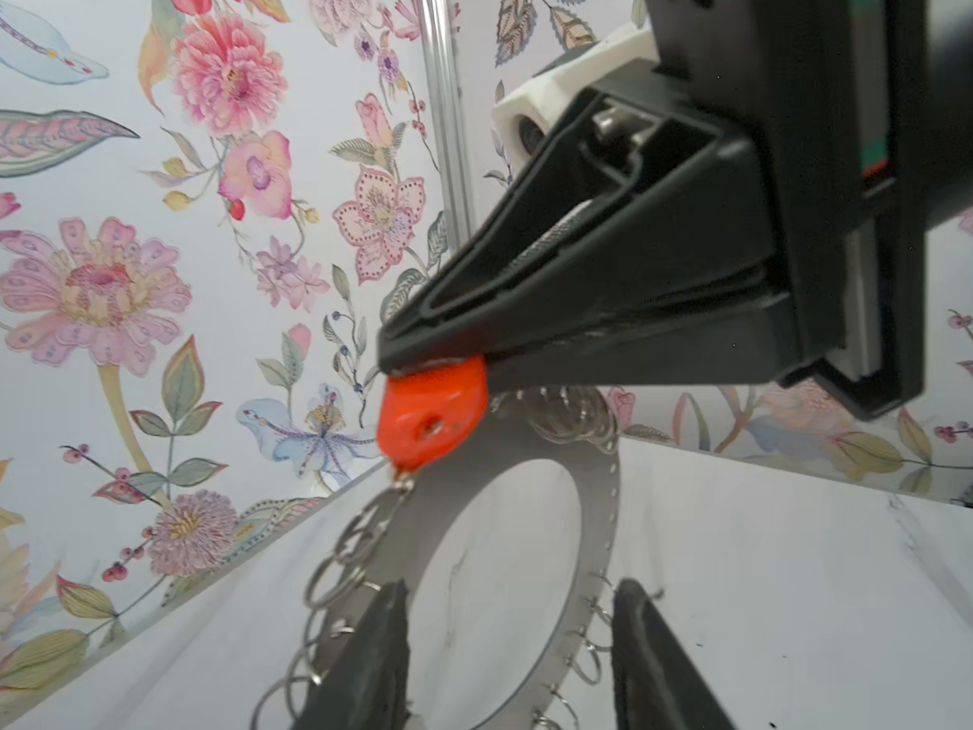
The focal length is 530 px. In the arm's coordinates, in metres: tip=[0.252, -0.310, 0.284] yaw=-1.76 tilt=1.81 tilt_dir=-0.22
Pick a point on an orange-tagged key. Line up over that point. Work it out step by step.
Orange-tagged key: pixel (432, 401)
Where the gripper would land: below the picture
Gap right in the picture ≈ -0.010 m
Gap up in the picture ≈ 0.013 m
Picture right, in the arm's axes = (cos(yaw), sin(yaw)) = (cos(-1.76), sin(-1.76)) = (-0.188, -0.982)
Picture up, in the arm's axes = (-sin(yaw), cos(yaw)) = (0.982, -0.188)
Move = gap right × picture right + gap up × picture up = -0.010 × (-0.188, -0.982) + 0.013 × (0.982, -0.188) = (0.015, 0.007) m
Goal = tip + move = (0.252, -0.310) + (0.015, 0.007) = (0.267, -0.303) m
Length of the move = √(0.015² + 0.007²) = 0.017 m
Lined up before moving (within 0.02 m)? 0.017 < 0.02, so yes
